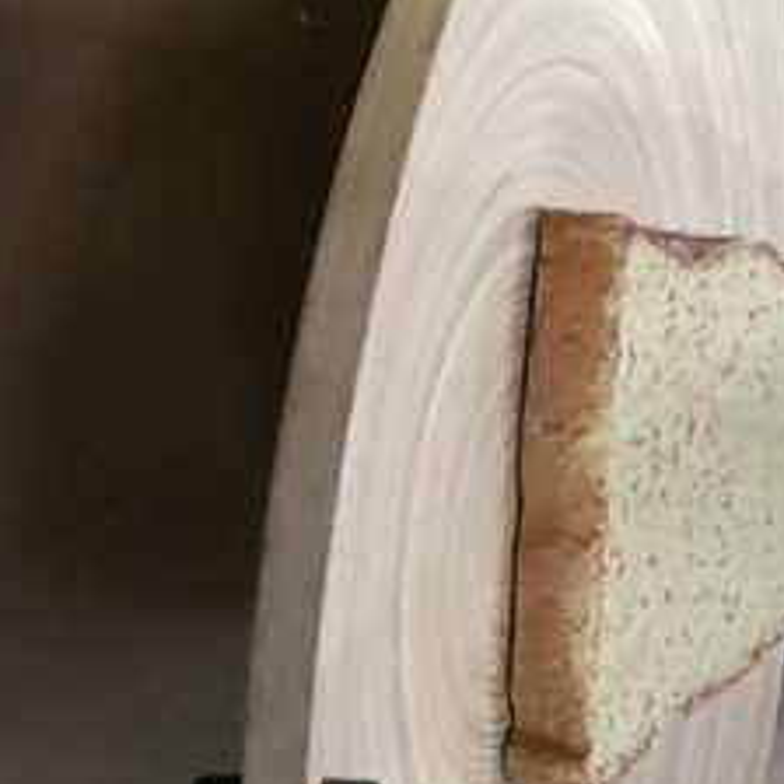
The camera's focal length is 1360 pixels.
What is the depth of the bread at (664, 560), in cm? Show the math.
True size ≈ 9.7 cm
Opposite edges: (648, 746), (692, 241)
Apparent size = √((692 − 648)² + (746 − 241)²) = 507 px
Depth = focal length × true size ÷ apparent size = 1360 × 9.7 ÷ 507 = 26.0 cm
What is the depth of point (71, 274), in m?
0.208
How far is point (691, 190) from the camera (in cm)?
28.6
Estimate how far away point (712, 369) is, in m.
0.264
